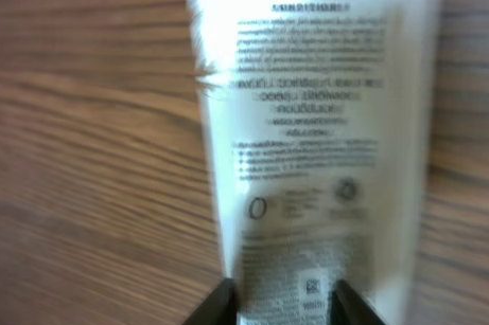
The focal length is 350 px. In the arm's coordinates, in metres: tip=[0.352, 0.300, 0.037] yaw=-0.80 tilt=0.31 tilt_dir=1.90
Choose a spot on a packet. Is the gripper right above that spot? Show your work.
Packet: at (314, 51)
Going straight down, the gripper lands at: (281, 298)
Error right in the picture: about 0.005 m
Error up in the picture: about 0.065 m
Picture right, in the arm's axes = (cos(yaw), sin(yaw)) = (cos(-0.80), sin(-0.80)) = (0.697, -0.717)
Picture up, in the arm's axes = (-sin(yaw), cos(yaw)) = (0.717, 0.697)
Move = error right * picture right + error up * picture up = 0.005 * (0.697, -0.717) + 0.065 * (0.717, 0.697) = (0.050, 0.042) m
New position = tip + move = (0.352, 0.300) + (0.050, 0.042) = (0.402, 0.342) m
Length of the move = sqrt(0.050^2 + 0.042^2) = 0.065 m
Lined up (within 0.02 m)? 0.065 >= 0.02, so no
